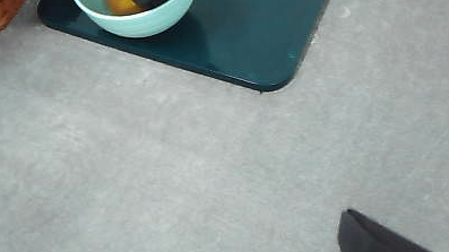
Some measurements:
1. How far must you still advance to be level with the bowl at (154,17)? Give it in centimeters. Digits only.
33.0
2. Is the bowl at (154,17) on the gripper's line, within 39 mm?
Yes
